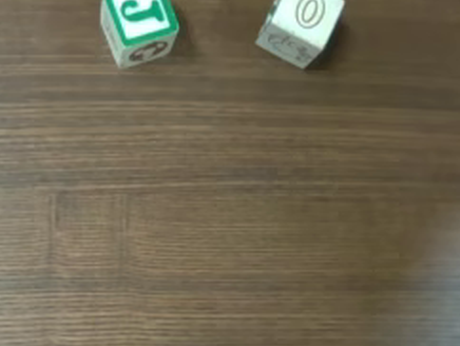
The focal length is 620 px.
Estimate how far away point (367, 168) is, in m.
0.335
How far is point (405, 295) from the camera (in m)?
0.331
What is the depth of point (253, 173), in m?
0.328
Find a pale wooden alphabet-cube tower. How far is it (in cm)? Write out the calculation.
Position in the image: (301, 21)
Edge pixels: (272, 8), (331, 37)
Apparent size = √((331 - 272)² + (37 - 8)²) = 66 px
Real size ≈ 3.3 cm
Depth = focal length × real size / apparent size = 620 × 3.3 / 66 = 31.0 cm
